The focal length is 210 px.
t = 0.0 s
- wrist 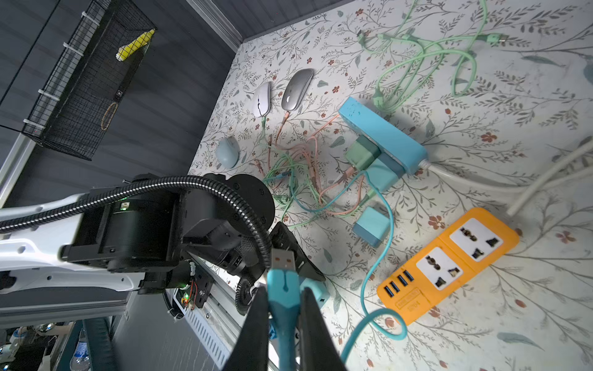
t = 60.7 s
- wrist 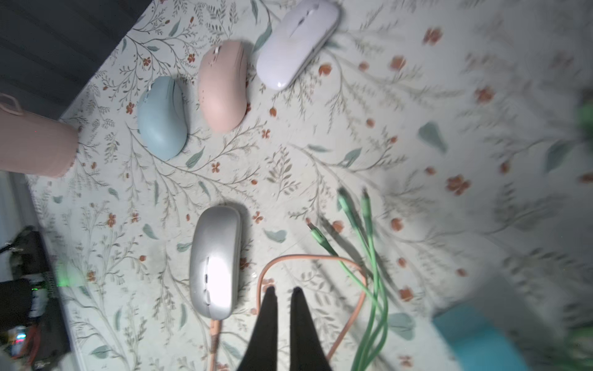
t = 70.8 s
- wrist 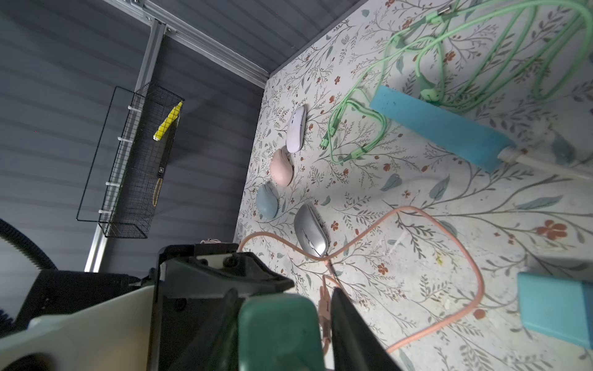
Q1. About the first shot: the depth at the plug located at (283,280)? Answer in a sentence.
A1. It's roughly 10.5 centimeters from the lens.

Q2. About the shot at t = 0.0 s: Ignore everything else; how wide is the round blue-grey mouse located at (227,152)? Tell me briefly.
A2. Looks like 6.9 centimeters.

